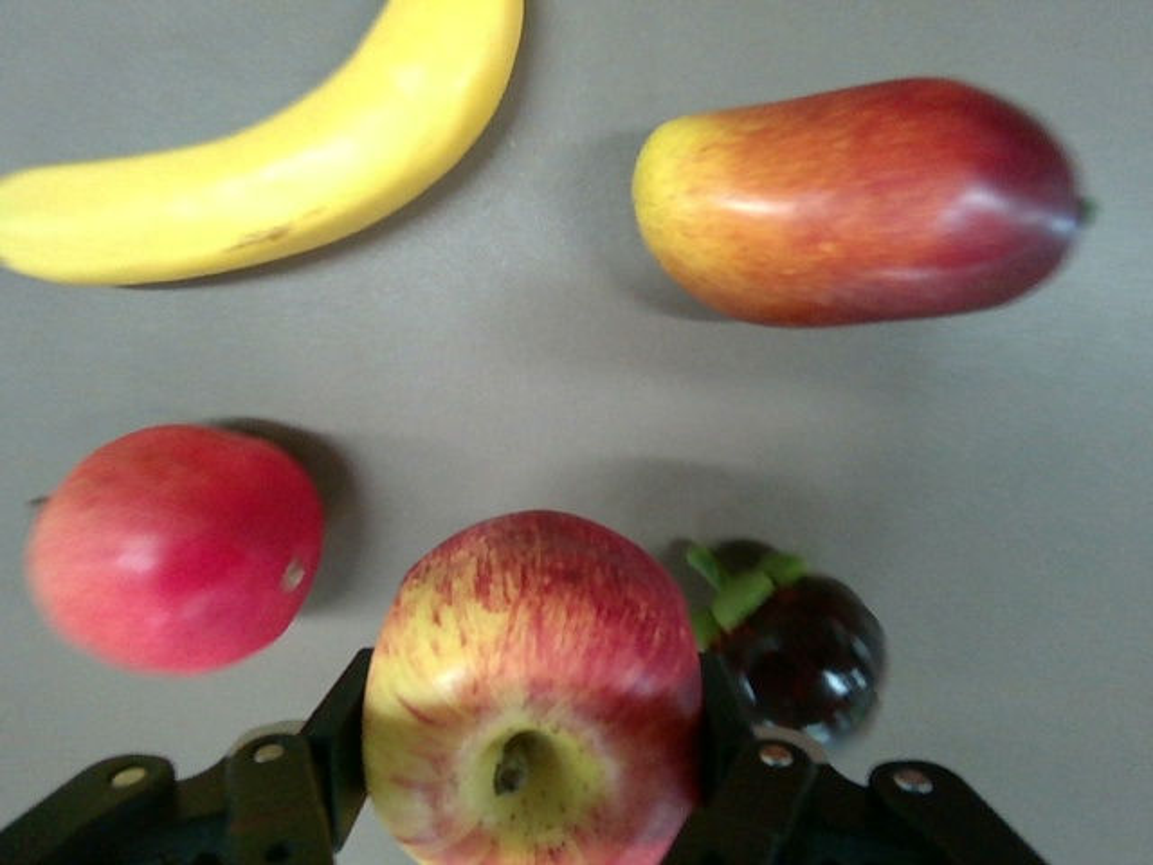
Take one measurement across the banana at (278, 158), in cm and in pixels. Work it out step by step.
True span ≈ 16.4 cm
Endpoints: (27, 274), (518, 48)
Span in pixels = √((518 − 27)² + (274 − 48)²) = 541 px
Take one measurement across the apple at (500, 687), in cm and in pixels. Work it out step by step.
True span ≈ 6.2 cm
Endpoints: (366, 687), (699, 687)
Span in pixels = 699 − 366 = 333 px
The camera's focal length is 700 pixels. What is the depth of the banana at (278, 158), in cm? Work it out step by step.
Depth = focal length × true span ÷ span in pixels = 700 × 16.4 ÷ 541 = 21.2 cm
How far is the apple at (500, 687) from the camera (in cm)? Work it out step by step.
Depth = focal length × true span ÷ span in pixels = 700 × 6.2 ÷ 333 = 13.0 cm
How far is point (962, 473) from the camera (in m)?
0.247
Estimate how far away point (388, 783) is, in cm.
12.5
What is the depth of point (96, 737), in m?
0.282
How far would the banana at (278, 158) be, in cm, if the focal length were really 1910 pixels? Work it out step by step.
Depth = focal length × true span ÷ span in pixels = 1910 × 16.4 ÷ 541 = 57.9 cm
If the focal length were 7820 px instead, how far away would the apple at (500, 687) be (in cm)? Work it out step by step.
Depth = focal length × true span ÷ span in pixels = 7820 × 6.2 ÷ 333 = 145.6 cm
